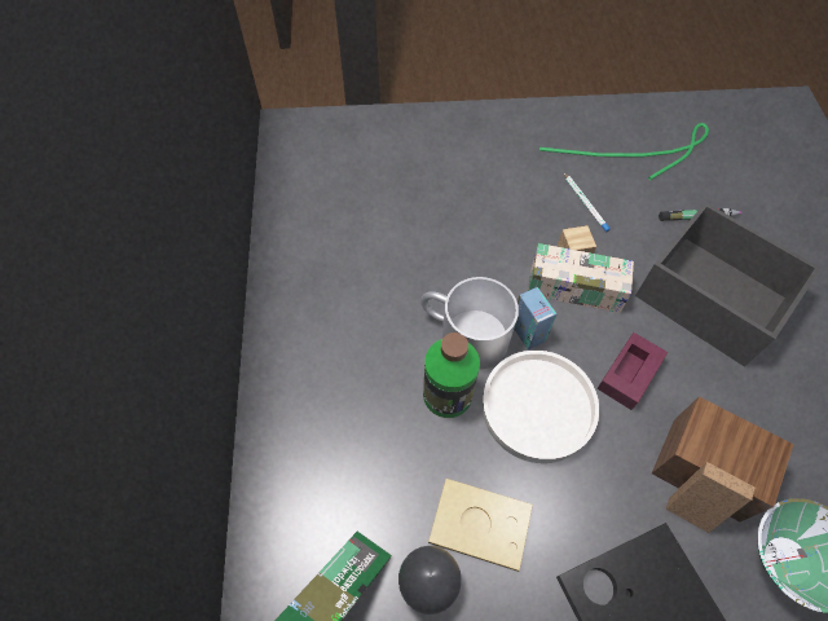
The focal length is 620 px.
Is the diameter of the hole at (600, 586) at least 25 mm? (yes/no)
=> yes
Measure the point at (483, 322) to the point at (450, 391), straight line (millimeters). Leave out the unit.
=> 169
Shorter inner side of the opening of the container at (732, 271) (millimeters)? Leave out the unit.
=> 127
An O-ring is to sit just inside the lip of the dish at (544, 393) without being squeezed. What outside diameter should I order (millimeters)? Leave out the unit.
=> 135
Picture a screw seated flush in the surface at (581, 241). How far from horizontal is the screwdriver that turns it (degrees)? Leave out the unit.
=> 89
